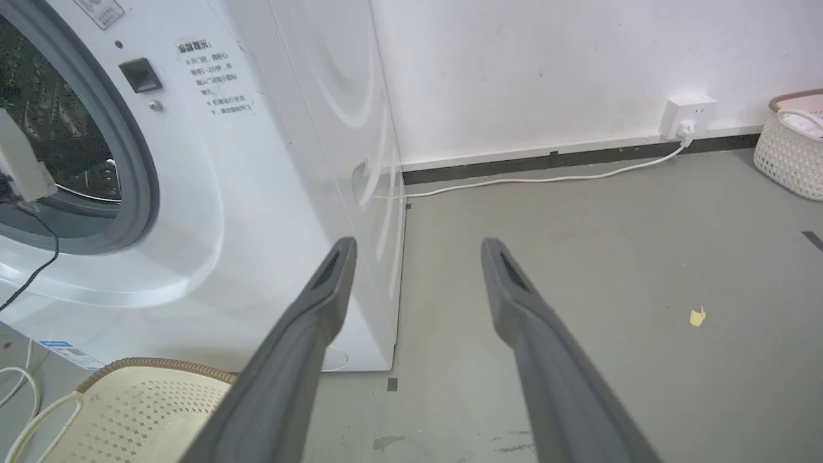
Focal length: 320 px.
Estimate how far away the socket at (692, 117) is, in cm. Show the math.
Physical span ≈ 11.1 cm
Opposite edges: (662, 117), (714, 117)
Apparent span = 714 − 662 = 52 px
Distance = focal length × physical span ÷ apparent span = 320 × 11.1 ÷ 52 = 68.3 cm
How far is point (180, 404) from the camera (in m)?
0.493
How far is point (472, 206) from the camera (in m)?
0.783
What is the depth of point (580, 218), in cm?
69.0
